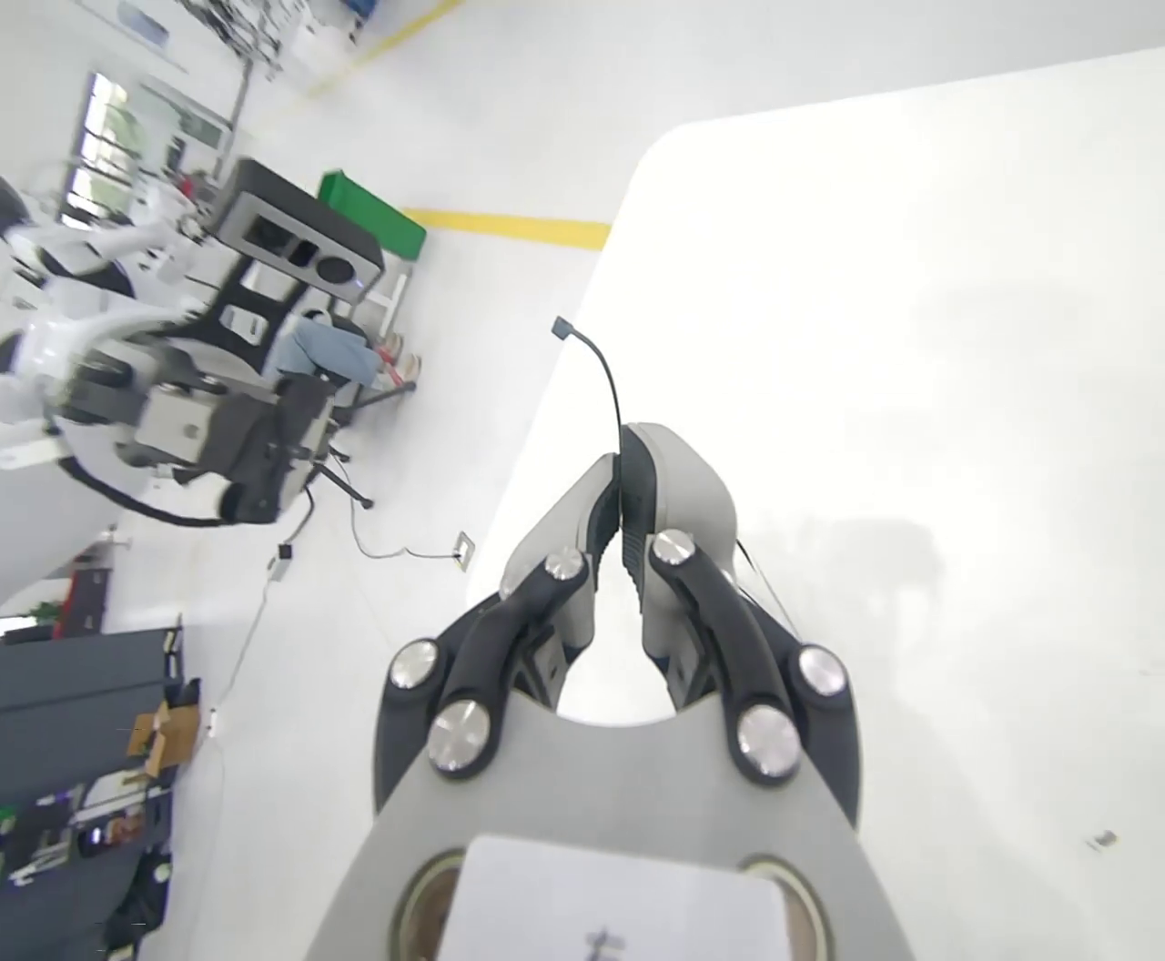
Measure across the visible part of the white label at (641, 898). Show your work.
Real size ≈ 3.5 cm
Edges: (454, 898), (782, 898)
Size in pixels = 782 - 454 = 328 px
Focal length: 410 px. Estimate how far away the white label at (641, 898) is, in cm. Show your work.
Depth = focal length · real size / size in pixels = 410 · 3.5 / 328 = 4.4 cm
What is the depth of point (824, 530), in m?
0.27
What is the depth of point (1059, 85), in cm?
23.9
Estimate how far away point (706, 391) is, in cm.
34.7
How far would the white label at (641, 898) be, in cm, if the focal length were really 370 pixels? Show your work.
Depth = focal length · real size / size in pixels = 370 · 3.5 / 328 = 3.9 cm
